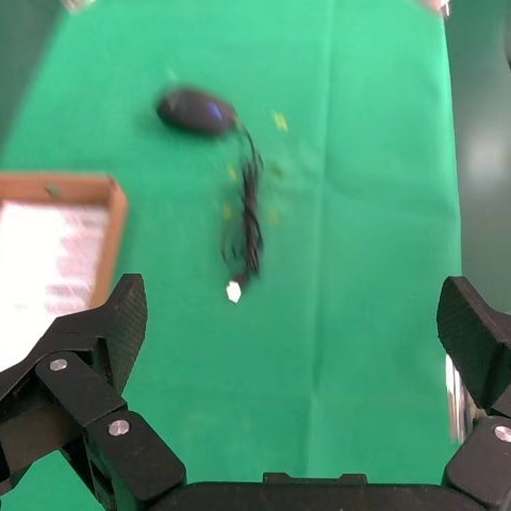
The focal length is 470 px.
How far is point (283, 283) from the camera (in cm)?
49.9
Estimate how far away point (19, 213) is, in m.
0.550
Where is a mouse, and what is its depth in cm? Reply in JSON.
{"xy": [192, 110], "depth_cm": 56.9}
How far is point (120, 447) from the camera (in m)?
0.081
